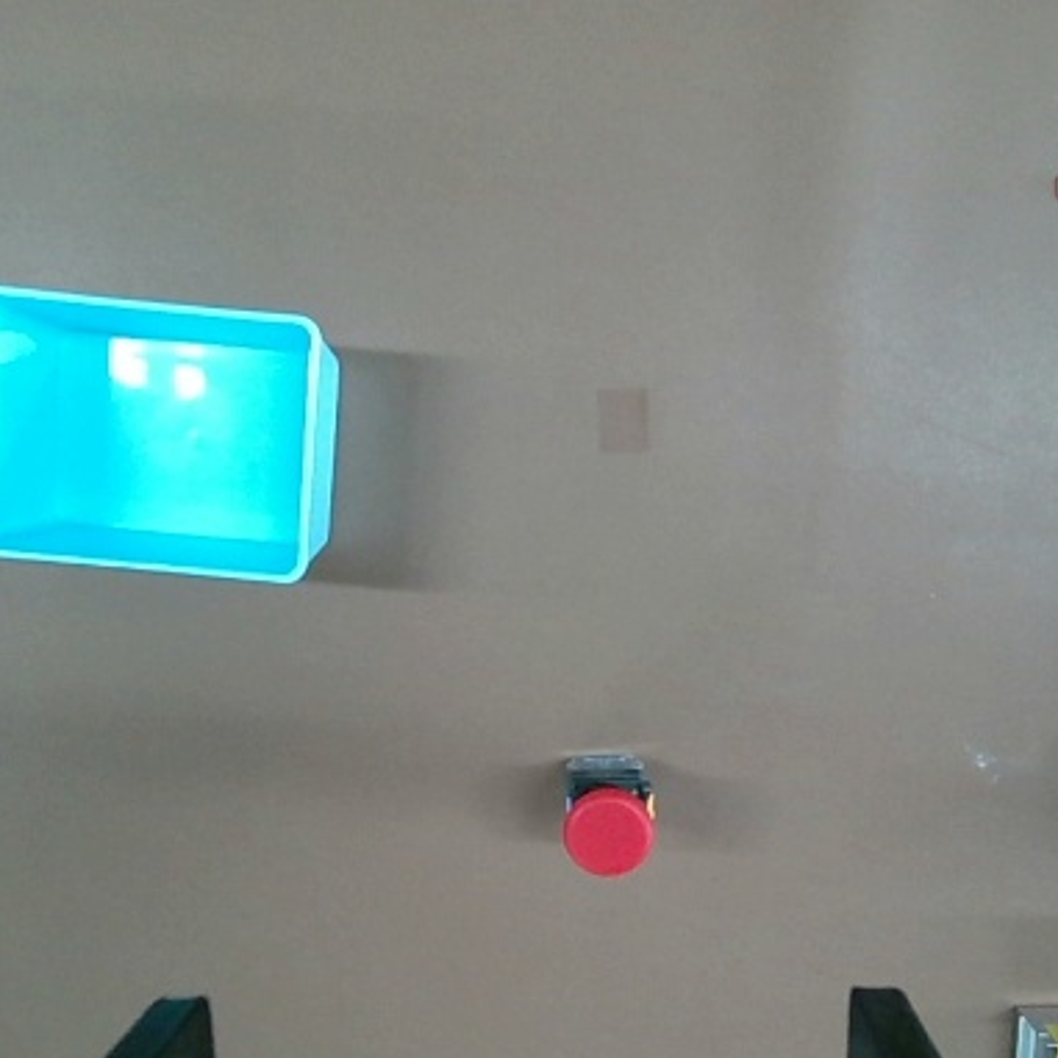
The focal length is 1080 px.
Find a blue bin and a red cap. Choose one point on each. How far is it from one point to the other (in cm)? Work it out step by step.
Blue bin: at (131, 434), depth ≈ 50.4 cm
Red cap: at (612, 820), depth ≈ 46.1 cm
Gap in the image plane ≈ 28.4 cm
Depth gap = 50.4 - 46.1 = 4.3 cm
Total distance = √(gap in the image plane² + depth gap²) = √(28.4² + 4.3²) = 28.7 cm
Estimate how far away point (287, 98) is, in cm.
48.7
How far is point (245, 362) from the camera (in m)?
0.500
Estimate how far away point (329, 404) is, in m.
0.479
